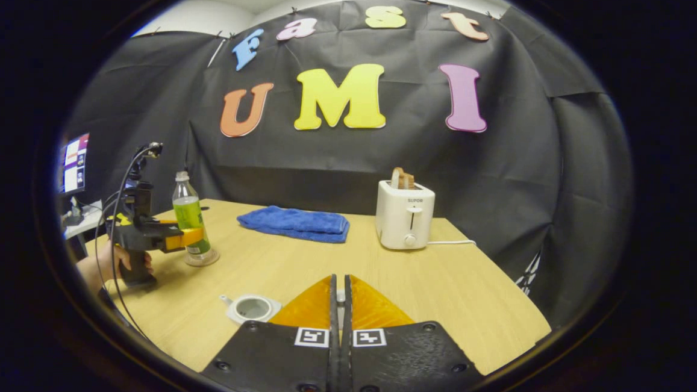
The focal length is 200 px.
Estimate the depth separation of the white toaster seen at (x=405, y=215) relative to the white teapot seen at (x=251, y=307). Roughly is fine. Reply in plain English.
That's about 251 mm.
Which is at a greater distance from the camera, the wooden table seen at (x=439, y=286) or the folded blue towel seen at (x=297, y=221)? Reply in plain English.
Farther: the folded blue towel
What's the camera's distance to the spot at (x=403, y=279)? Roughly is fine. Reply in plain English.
340 mm or so.
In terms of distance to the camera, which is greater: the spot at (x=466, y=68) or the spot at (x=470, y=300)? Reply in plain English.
The spot at (x=466, y=68) is further away.
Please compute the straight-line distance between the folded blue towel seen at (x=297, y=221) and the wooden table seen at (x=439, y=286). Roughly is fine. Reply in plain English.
Estimated: 448 mm.
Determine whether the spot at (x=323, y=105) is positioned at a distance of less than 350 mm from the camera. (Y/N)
N
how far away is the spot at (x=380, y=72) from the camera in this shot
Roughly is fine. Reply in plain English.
The camera is 576 mm from the spot at (x=380, y=72).
